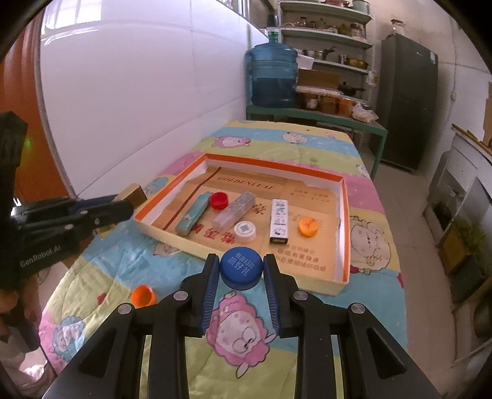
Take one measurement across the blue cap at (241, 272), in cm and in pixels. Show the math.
True size ≈ 3.0 cm
Edge pixels: (241, 246), (241, 290)
Size in pixels = 290 − 246 = 44 px
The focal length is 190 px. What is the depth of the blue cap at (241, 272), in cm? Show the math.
Distance = focal length × true size / size in pixels = 190 × 3.0 / 44 = 13.0 cm
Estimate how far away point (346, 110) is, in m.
0.84
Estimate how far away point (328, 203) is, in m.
0.31
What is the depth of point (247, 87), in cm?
89.1
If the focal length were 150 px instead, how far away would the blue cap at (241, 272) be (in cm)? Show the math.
Distance = focal length × true size / size in pixels = 150 × 3.0 / 44 = 10.2 cm
